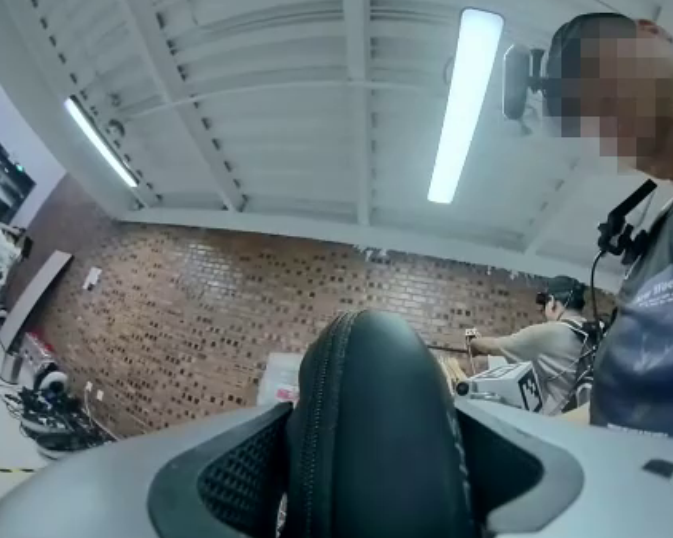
Q: Guess how far pixel x=348, y=59 is from the lens. Give it in centimeters. Number only.
A: 113
Q: From the camera's point of view, is pixel x=283, y=179 or pixel x=501, y=189 farther away?
A: pixel x=283, y=179
Q: which one closer to camera, pixel x=460, y=146 or pixel x=179, y=292?
A: pixel x=460, y=146
Q: Please report the distance between the lens and pixel x=273, y=284. Give it in centimeters. Number only.
A: 216
Q: Where along the depth axis is pixel x=295, y=299, counting from the camera (centimeters)? Number only.
A: 206
